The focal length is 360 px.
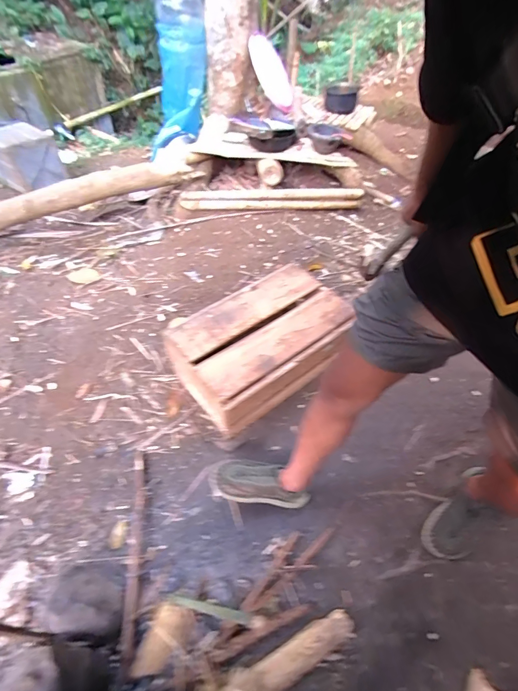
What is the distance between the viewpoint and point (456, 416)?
116.2 cm

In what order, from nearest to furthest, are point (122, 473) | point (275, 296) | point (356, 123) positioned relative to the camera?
point (122, 473) → point (275, 296) → point (356, 123)

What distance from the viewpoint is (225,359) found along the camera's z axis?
41.79 inches

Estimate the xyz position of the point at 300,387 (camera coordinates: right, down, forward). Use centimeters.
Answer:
(14.0, 14.1, 120.0)

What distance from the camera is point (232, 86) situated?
200.0cm

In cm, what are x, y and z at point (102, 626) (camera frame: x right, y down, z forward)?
(-31.9, 57.1, 73.2)

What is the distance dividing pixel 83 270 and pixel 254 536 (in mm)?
1364

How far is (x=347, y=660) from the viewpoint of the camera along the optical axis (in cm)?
77.8

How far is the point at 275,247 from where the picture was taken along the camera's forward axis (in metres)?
1.729

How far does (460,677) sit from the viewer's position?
77.0 centimetres

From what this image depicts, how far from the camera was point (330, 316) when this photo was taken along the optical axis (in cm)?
116.9

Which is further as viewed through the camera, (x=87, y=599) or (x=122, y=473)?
(x=122, y=473)

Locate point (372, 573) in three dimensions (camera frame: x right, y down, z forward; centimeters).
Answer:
(28.0, 56.1, 88.5)

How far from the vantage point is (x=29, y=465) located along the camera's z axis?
3.409ft

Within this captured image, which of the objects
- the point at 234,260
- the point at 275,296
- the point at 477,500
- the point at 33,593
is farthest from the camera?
the point at 234,260

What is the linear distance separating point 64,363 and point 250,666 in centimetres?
105.8

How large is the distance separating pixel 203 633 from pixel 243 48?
8.134 ft

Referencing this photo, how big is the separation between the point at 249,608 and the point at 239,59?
2.396 meters

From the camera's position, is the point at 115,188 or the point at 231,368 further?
the point at 115,188

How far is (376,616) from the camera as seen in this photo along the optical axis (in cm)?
84.3

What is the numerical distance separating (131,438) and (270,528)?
0.493m

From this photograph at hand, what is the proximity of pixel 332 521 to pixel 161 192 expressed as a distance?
178.6 centimetres

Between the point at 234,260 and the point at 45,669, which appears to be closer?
the point at 45,669
